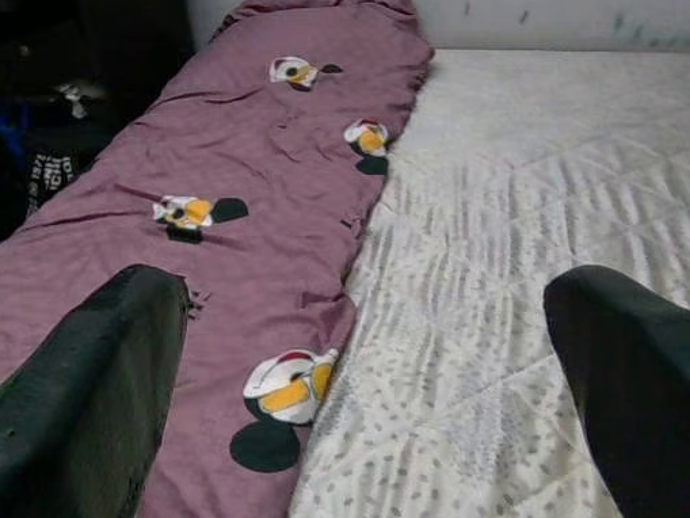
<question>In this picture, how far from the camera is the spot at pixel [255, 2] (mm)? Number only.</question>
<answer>1193</answer>
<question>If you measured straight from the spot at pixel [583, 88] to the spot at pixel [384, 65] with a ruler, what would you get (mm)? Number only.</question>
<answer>356</answer>
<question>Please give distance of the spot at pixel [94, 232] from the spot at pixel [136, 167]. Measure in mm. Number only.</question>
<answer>150</answer>
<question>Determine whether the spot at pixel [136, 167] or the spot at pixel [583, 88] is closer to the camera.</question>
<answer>spot at pixel [136, 167]</answer>
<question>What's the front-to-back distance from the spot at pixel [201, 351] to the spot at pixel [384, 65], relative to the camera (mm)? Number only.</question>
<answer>499</answer>
